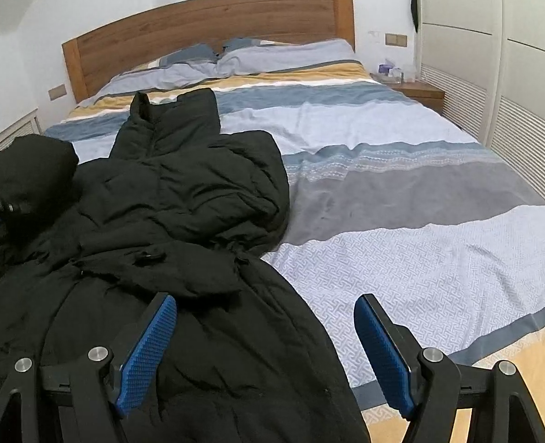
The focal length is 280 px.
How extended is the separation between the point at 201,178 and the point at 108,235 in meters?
0.123

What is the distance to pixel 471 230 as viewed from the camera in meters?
0.307

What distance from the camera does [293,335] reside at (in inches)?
7.69

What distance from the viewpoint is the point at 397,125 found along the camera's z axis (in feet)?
1.969

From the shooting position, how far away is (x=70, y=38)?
1144 millimetres

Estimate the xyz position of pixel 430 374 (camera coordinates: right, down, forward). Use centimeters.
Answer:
(4.6, 4.4, 6.3)

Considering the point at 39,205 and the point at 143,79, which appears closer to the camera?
the point at 39,205

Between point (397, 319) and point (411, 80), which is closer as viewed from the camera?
point (397, 319)

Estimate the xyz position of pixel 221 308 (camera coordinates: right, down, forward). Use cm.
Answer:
(-4.1, 6.9, 21.4)

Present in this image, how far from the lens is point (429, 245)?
29.5 centimetres

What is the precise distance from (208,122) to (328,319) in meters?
0.463

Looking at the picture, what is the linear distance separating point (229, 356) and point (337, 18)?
5.461 ft

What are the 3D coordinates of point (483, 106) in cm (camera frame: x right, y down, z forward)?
(101.2, -54.0, 98.4)

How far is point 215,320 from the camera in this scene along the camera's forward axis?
0.686ft

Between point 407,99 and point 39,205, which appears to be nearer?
point 39,205

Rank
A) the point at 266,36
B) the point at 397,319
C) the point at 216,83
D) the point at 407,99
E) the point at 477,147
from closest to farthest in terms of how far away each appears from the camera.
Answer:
the point at 397,319 → the point at 477,147 → the point at 407,99 → the point at 216,83 → the point at 266,36

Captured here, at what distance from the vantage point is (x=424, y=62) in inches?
53.64

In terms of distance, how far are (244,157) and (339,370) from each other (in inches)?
11.05

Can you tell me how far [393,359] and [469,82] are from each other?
1540mm

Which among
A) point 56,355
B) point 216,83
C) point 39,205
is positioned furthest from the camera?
point 216,83

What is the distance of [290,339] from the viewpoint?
0.194 m

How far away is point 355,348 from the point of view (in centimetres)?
21.0

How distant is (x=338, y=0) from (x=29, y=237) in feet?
5.522
